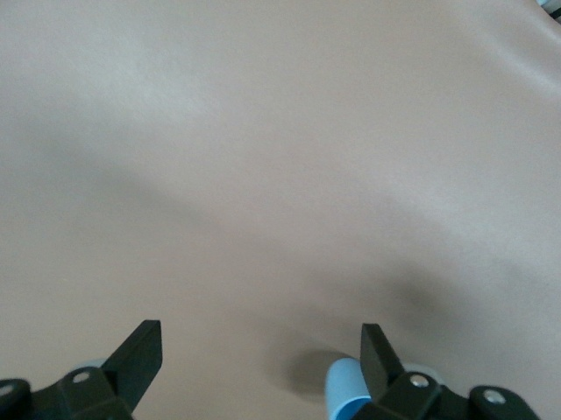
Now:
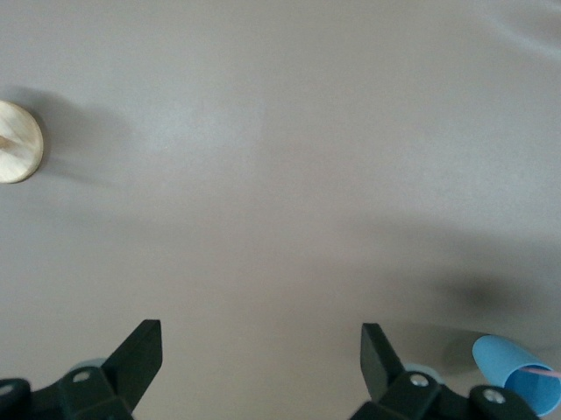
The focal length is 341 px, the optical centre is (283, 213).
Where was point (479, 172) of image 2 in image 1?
[395, 170]
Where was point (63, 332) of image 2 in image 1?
out of view
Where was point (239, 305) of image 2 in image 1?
[76, 241]
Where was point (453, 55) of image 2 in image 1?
[405, 28]
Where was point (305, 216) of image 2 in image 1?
[185, 158]
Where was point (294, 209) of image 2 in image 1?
[174, 145]
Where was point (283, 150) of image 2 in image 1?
[182, 72]
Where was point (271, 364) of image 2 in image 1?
[94, 323]
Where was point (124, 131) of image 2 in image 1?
out of view
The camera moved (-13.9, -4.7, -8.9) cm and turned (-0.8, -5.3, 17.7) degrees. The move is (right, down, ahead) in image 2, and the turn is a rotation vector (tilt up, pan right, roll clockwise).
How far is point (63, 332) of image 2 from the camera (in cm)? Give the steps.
Same point in image 1: out of view, so can't triangulate
Depth: about 58.9 cm
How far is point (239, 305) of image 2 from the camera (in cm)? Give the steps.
Same point in image 1: (76, 241)
Lens distortion: small
Corrected for the turn = (76, 241) rotated by (0.8, 5.3, -17.7) degrees = (133, 289)
Shift in x = 133 - 239 = -106 px
Pixels from centre = 133 - 283 = -150 px
Depth = (focal length * move right - pixels from centre * move ahead) / shift = (341 * (-13.9) - (-150) * (-8.9)) / (-106) = (-4739.9 - 1335) / (-106) = -6074.9 / (-106) = 57.3 cm
